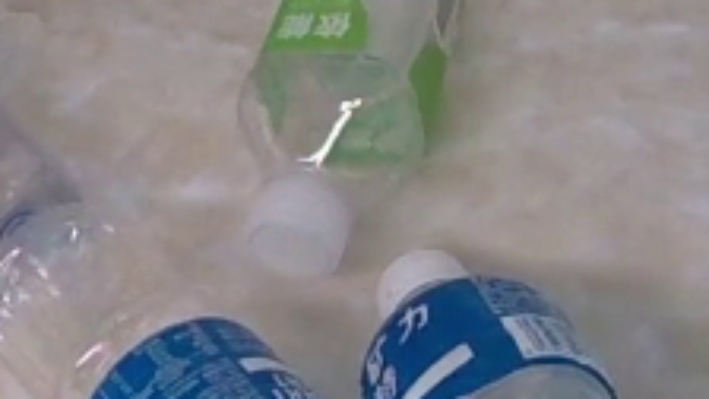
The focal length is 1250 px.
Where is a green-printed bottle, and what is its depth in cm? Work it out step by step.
Position in the image: (340, 102)
Edges: (259, 53), (439, 113)
Span in the image = √((439 − 259)² + (113 − 53)²) = 190 px
True span ≈ 6.6 cm
Distance = focal length × true span ÷ span in the image = 1250 × 6.6 ÷ 190 = 43.4 cm
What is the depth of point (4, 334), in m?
0.385
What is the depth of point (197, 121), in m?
0.497
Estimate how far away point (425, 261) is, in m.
0.383
